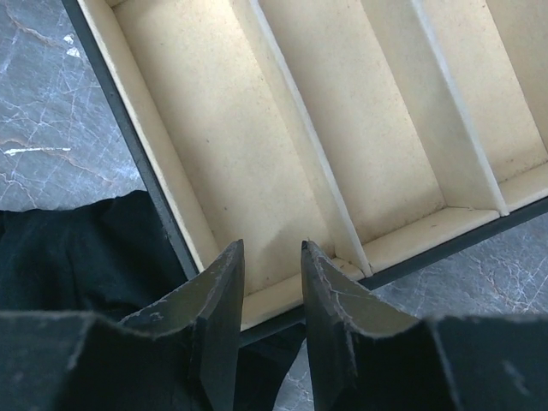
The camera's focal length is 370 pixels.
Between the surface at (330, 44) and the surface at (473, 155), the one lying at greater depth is the surface at (330, 44).
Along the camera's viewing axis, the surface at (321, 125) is 189 mm out.
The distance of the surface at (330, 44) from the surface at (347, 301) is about 146 mm.
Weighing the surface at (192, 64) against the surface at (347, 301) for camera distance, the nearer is the surface at (347, 301).
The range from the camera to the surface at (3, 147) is 190 mm.
